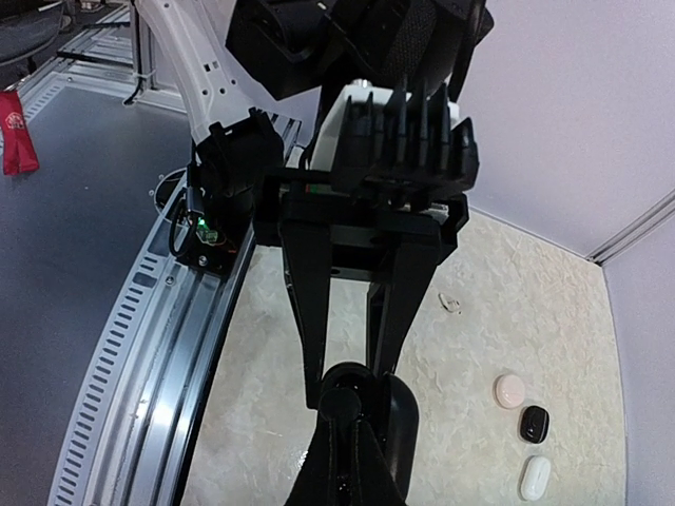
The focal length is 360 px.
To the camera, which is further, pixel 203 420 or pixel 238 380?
pixel 238 380

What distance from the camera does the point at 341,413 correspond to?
97mm

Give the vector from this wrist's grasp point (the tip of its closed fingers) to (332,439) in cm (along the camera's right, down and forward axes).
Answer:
(-0.3, -0.7, -1.3)

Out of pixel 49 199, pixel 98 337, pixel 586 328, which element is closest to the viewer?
pixel 98 337

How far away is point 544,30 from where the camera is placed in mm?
362

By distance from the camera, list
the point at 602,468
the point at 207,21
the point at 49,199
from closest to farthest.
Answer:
the point at 207,21 → the point at 49,199 → the point at 602,468

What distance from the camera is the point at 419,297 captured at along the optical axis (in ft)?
0.482

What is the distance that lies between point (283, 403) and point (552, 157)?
1.842 feet

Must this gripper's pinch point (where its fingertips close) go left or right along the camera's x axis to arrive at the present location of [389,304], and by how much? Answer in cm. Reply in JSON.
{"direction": "right", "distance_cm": 1.9}

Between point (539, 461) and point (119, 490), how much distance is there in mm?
509

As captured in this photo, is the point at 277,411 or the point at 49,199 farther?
the point at 49,199

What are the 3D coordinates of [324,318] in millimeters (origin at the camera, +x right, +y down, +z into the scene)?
(-6, 27, 143)

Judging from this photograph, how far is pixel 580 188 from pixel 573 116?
6.69 inches

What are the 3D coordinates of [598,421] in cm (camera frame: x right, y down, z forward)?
(44.4, 29.1, 45.7)

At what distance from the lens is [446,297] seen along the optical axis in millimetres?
493

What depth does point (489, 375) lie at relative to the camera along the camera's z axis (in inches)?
17.64

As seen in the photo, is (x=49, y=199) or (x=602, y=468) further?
(x=602, y=468)

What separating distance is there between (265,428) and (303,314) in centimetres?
26.4

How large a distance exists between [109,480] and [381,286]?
1.122 ft

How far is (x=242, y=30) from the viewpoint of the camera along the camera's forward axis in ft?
0.665

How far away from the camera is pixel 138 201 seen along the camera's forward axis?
0.428 m

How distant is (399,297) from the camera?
0.146m

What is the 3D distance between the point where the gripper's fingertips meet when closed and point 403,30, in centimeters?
16.5

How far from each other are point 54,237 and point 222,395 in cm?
29.9

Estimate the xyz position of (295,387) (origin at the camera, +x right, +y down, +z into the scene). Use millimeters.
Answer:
(-47, 149, 374)

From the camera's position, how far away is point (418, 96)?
3.07 inches

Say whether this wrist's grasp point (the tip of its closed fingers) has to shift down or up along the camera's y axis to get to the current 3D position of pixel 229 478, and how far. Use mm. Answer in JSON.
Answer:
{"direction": "down", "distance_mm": 178}
